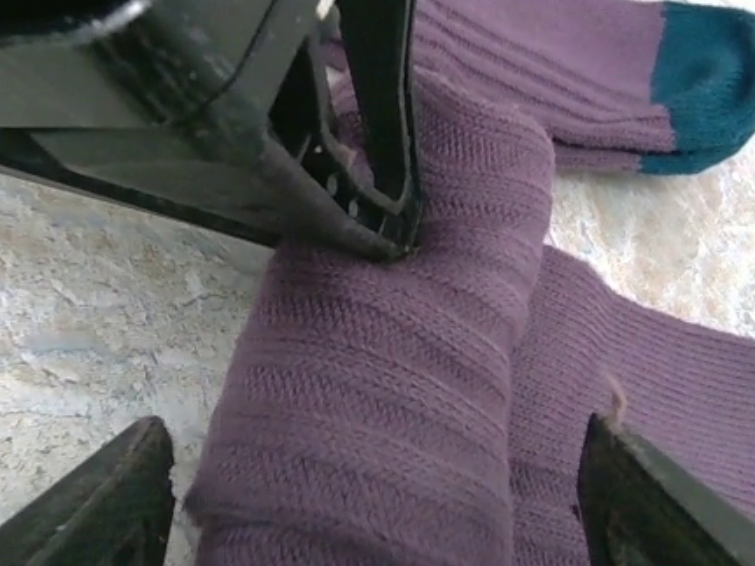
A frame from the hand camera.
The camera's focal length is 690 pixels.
Pushing the sock near (654,88) leftward: does that bring it nearer the image centre? Yes.
If a wipe transition reveals the image starting from the left edge, is the gripper revealed after or before the sock near (654,88)? Before.
